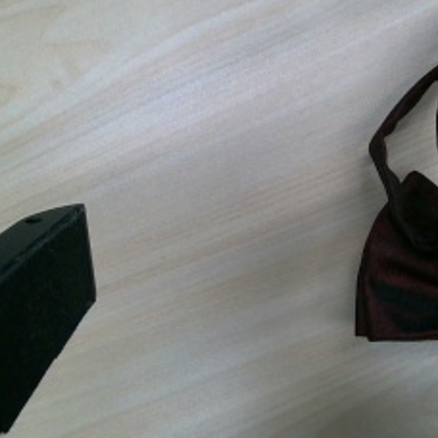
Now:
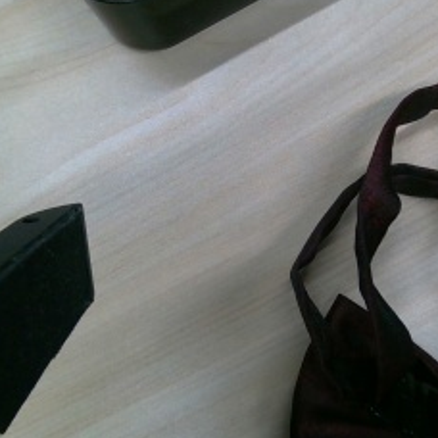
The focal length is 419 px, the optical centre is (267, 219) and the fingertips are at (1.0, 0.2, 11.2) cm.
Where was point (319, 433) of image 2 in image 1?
[385, 278]
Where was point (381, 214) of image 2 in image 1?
out of view
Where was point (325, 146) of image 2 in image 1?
[409, 38]
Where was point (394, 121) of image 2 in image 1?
out of view
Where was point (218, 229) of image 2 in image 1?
[304, 106]
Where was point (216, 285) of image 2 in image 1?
[298, 155]
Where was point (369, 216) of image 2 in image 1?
out of view
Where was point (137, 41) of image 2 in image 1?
out of view
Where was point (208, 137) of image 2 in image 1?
[303, 22]
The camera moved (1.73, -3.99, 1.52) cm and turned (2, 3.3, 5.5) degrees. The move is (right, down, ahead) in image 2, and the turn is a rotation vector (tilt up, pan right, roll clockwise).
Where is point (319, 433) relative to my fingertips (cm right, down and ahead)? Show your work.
Same point in image 1: (385, 278)
Lens distortion: small
Corrected for the turn = (385, 278) rotated by (-2, -3.3, -5.5) degrees = (366, 282)
Parallax in y = 282 - 433 = -151 px
Pixels from centre = 282 - 219 = 63 px
Depth = (focal length × move down - pixels from centre × move ahead) / parallax = (419 × (-3.99) - 63 × 1.52) / (-151) = (-1671.81 - 95.76) / (-151) = -1767.57 / (-151) = 11.7 cm
Right of the camera = (x - centre x) × depth / focal length = (319 - 267) × 11.7 / 419 = 1.5 cm
Down from the camera = (y - centre y) × depth / focal length = (433 - 219) × 11.7 / 419 = 6.0 cm
Offset = (right, down, depth) - fingertips = (1.5, 6.0, 11.7) - (1.0, 0.2, 11.2) = (0.5, 5.8, 0.5) cm
Between the fingers? no
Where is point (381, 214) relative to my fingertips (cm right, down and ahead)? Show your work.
Same point in image 1: out of view, so can't triangulate
Depth by eye ≈ 11.7 cm
Right of the camera = (x - centre x) × depth / focal length = (381 - 267) × 11.7 / 419 = 3.2 cm
Down from the camera = (y - centre y) × depth / focal length = (214 - 219) × 11.7 / 419 = -0.1 cm
Offset = (right, down, depth) - fingertips = (3.2, -0.1, 11.7) - (1.0, 0.2, 11.2) = (2.2, -0.3, 0.5) cm
Between the fingers? maybe
